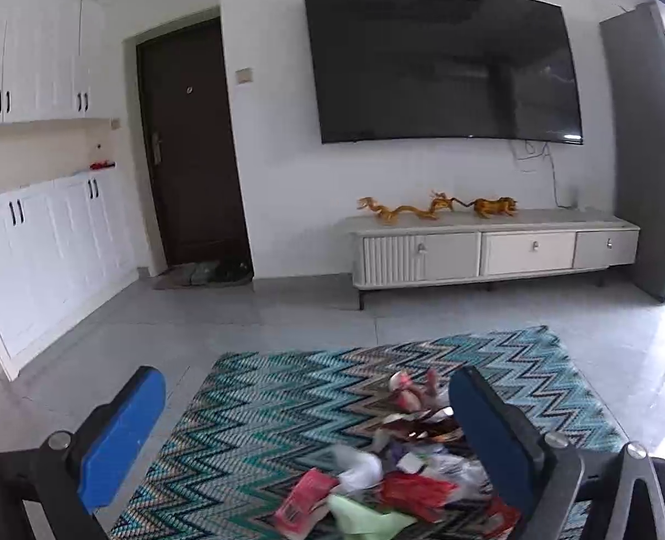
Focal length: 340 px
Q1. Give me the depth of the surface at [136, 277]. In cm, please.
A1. 219.8 centimeters, roughly.

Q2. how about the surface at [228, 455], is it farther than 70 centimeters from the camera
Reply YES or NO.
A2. NO

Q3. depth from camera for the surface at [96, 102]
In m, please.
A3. Depth: 1.706 meters.

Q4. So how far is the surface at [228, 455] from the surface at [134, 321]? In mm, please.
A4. They're about 1583 millimeters apart.

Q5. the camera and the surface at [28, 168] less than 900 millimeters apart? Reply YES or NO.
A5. NO

